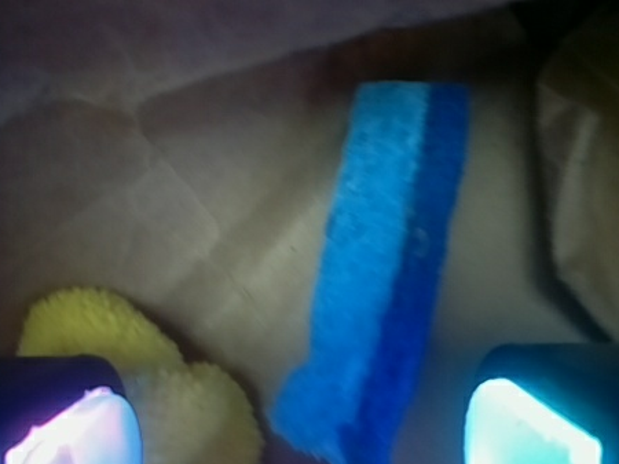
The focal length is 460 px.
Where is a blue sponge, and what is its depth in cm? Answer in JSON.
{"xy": [341, 405], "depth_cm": 6.9}
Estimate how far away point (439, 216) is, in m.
0.076
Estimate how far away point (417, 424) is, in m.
0.092
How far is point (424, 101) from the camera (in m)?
0.079
